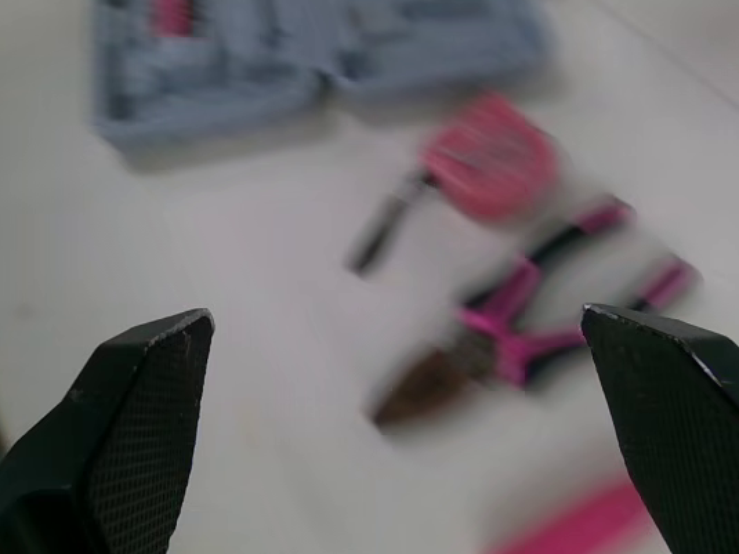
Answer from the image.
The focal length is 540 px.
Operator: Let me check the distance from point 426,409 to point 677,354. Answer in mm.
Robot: 153 mm
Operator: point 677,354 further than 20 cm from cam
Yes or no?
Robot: no
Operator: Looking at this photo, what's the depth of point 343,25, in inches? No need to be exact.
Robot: 12 in
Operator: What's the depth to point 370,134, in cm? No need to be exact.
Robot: 28 cm
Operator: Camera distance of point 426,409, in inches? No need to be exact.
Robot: 9 in
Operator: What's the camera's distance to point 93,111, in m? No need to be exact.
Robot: 0.28 m
